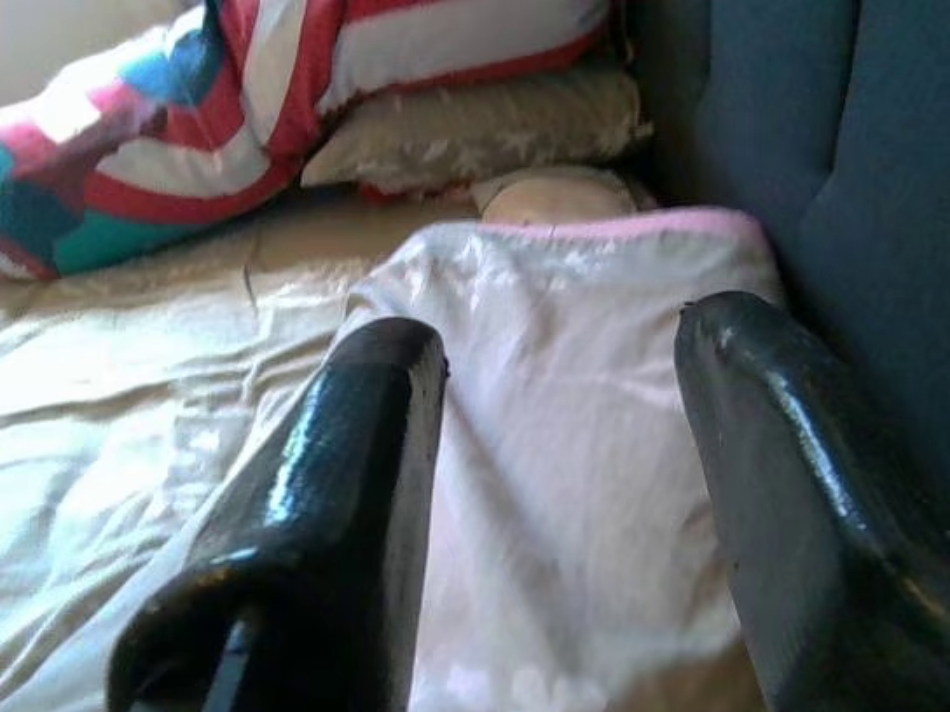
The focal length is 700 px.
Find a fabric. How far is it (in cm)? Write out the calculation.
Pixel: (428, 140)
Edges: (311, 159), (640, 104)
Apparent size = sqrt((640 - 311)^2 + (159 - 104)^2) = 334 px
True size ≈ 40.4 cm
Depth = focal length * true size / apparent size = 700 * 40.4 / 334 = 84.7 cm
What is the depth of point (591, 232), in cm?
61.5
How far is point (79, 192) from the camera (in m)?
0.808
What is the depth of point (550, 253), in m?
0.585
